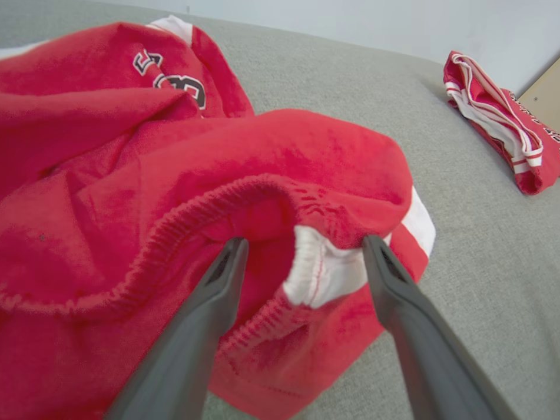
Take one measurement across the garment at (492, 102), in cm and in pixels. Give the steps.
True span ≈ 18.1 cm
Opposite edges: (451, 52), (555, 180)
Span in the image = √((555 − 451)² + (180 − 52)²) = 165 px
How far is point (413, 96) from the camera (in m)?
0.32
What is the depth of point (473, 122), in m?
0.33
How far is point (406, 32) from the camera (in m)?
0.70
